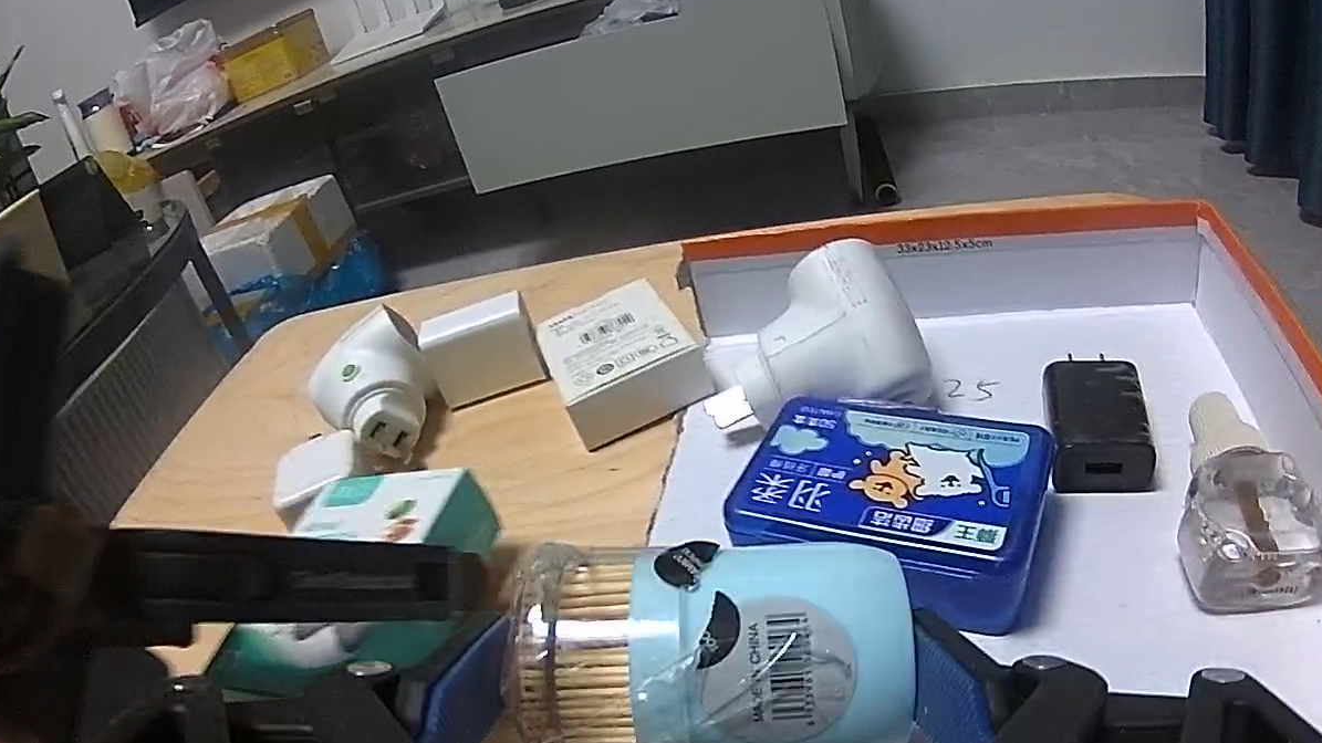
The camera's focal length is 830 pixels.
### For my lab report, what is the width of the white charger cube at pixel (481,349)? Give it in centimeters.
5.1 cm

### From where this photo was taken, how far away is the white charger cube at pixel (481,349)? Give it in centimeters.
36.6 cm

